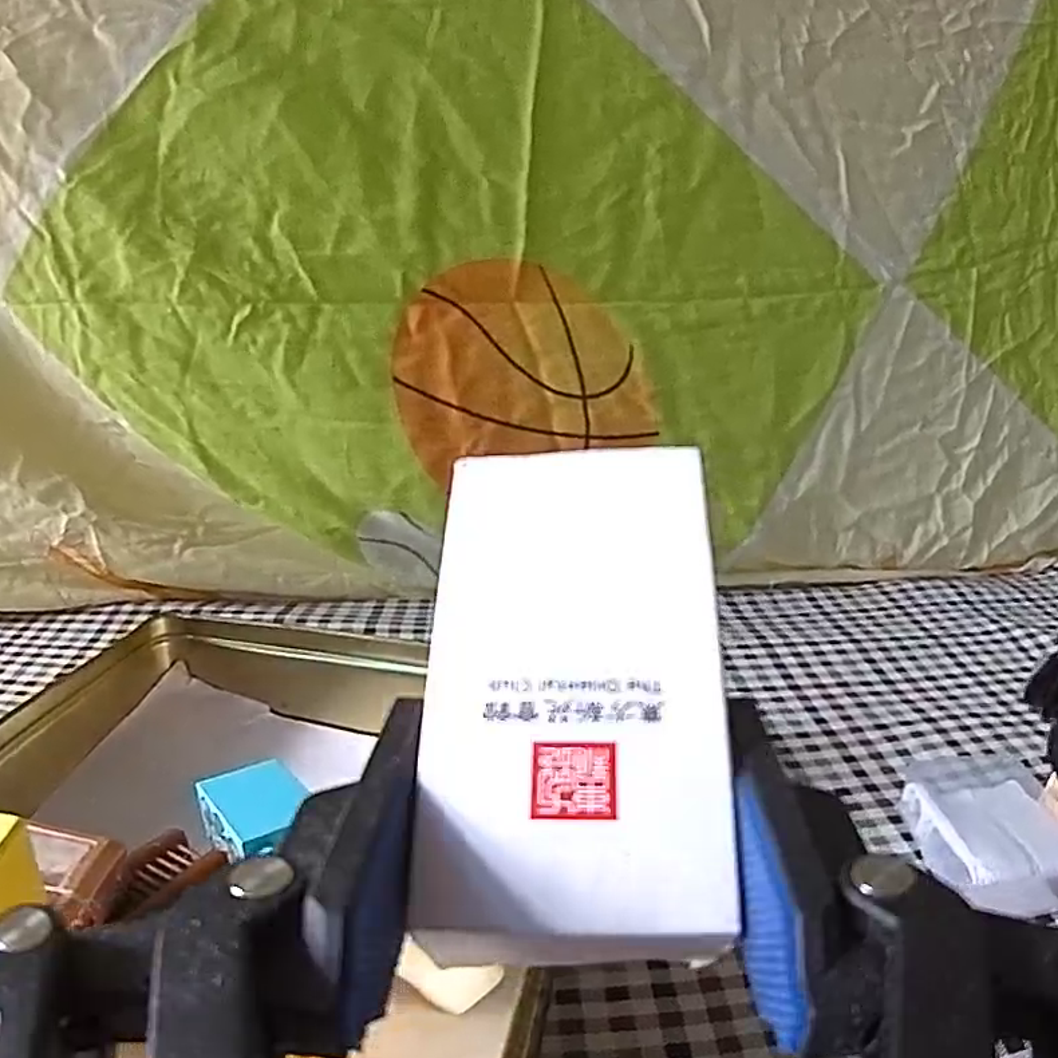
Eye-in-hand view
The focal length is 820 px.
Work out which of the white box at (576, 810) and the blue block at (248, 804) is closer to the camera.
The white box.

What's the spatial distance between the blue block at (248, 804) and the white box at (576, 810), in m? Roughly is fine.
Approx. 0.18 m.

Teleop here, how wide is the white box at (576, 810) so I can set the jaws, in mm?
Approx. 40 mm.

